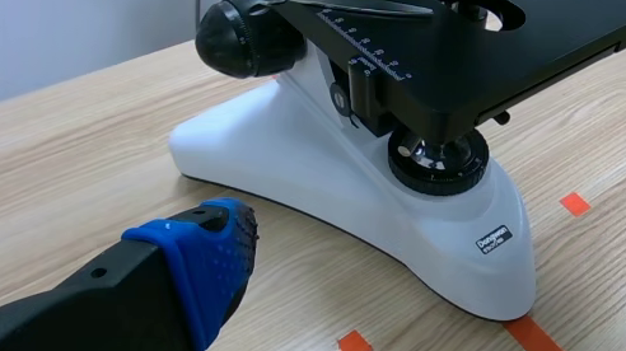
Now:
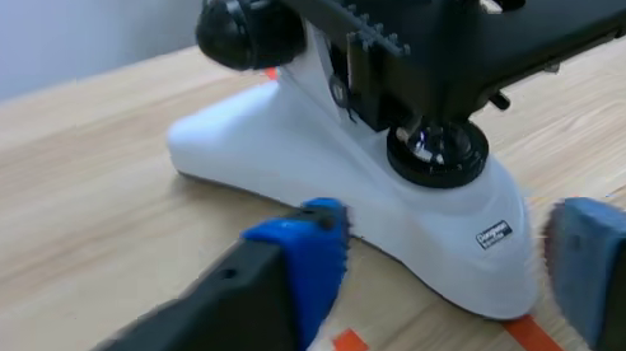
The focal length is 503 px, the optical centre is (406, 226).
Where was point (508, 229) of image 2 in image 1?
[508, 234]
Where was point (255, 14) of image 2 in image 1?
[254, 24]
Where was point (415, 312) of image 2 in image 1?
[418, 313]
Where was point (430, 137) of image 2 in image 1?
[431, 147]
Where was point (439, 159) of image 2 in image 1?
[440, 166]
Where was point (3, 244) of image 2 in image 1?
[14, 251]
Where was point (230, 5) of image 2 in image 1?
[229, 14]
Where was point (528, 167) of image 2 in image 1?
[528, 162]
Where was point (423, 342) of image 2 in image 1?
[425, 343]
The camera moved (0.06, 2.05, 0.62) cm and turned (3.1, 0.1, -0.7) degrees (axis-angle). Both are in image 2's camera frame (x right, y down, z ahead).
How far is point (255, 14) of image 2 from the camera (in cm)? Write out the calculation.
Same point in image 1: (254, 24)
Lens distortion: small
Without the rotation = (254, 24) rotated by (-3.1, -0.1, 0.7) degrees = (258, 53)
Disparity in y = 53 - 14 = 39 px
Pixels from centre = 53 - 226 = -173 px
Depth = (focal length * move down - pixels from centre * move ahead) / disparity = (503 * 2.05 - (-173) * 0.62) / 39 = (1031.15 - (-107.26)) / 39 = 1138.41 / 39 = 29.2 cm
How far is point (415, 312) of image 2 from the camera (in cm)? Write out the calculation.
Same point in image 1: (418, 313)
Lens distortion: small
Without the rotation = (418, 313) rotated by (-3.1, -0.1, 0.7) degrees = (416, 341)
Disparity in y = 341 - 312 = 29 px
Pixels from centre = 341 - 226 = 115 px
Depth = (focal length * move down - pixels from centre * move ahead) / disparity = (503 * 2.05 - 115 * 0.62) / 29 = (1031.15 - 71.3) / 29 = 959.85 / 29 = 33.1 cm
